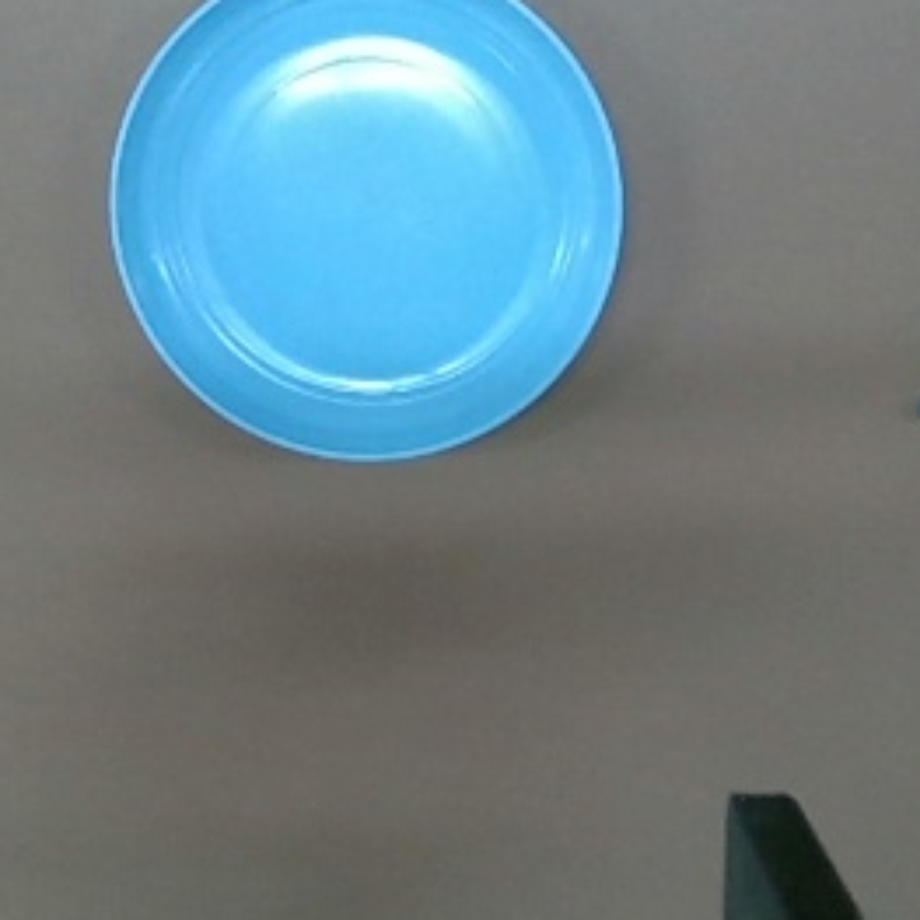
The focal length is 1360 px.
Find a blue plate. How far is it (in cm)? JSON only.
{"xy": [369, 204], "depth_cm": 54.0}
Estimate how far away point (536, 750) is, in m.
0.58
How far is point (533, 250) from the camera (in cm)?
53.9
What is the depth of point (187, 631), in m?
0.58
